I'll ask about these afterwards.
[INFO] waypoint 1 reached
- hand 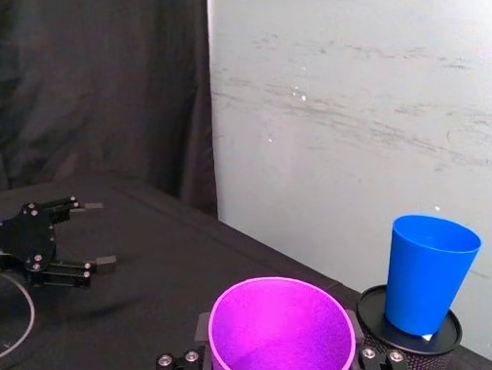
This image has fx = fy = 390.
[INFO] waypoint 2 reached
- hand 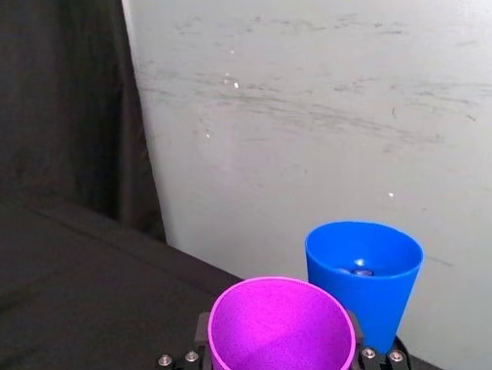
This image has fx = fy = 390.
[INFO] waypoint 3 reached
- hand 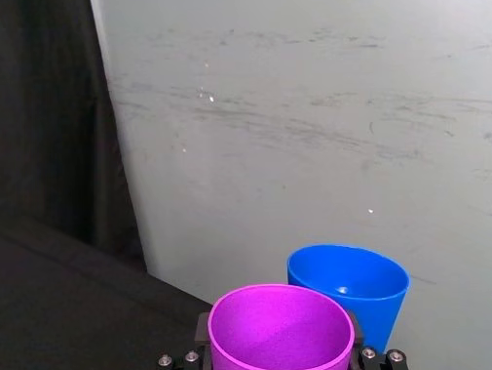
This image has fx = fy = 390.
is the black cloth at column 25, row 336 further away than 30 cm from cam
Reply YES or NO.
YES
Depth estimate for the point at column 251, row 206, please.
74.2 cm
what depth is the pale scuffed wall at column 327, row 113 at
58.3 cm
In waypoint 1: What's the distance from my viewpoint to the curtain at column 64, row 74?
76.0 cm
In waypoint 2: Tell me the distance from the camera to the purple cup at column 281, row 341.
16.5 cm
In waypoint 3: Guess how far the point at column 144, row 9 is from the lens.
75.2 cm
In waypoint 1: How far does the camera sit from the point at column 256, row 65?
90.1 cm
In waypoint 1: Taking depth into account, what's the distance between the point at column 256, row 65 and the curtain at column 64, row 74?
41.0 cm
